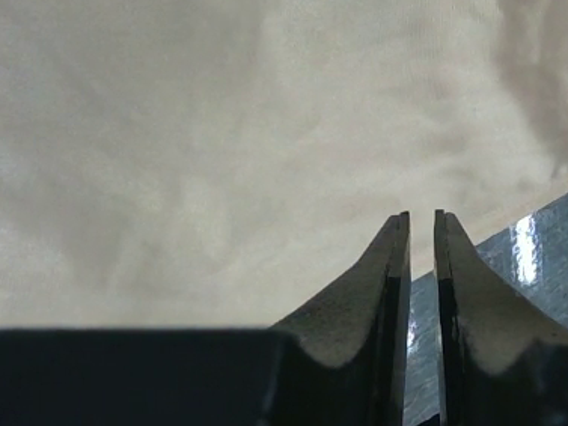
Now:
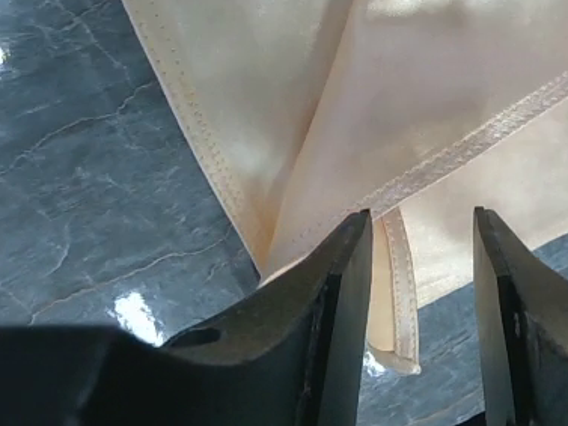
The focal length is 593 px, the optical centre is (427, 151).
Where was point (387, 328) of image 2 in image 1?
hidden
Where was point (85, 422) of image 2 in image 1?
on the gripper
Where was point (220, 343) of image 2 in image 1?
on the gripper
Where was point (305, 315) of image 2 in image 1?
on the gripper
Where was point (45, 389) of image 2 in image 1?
on the gripper
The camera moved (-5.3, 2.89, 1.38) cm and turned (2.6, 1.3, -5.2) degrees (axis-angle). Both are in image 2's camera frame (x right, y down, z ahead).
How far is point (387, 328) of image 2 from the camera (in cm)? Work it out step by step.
Match in image 1: hidden, so can't triangulate
Estimated depth ≈ 20.6 cm
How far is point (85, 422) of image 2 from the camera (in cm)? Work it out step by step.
Match in image 1: it moves with the camera, so can't triangulate
Estimated depth ≈ 3.2 cm
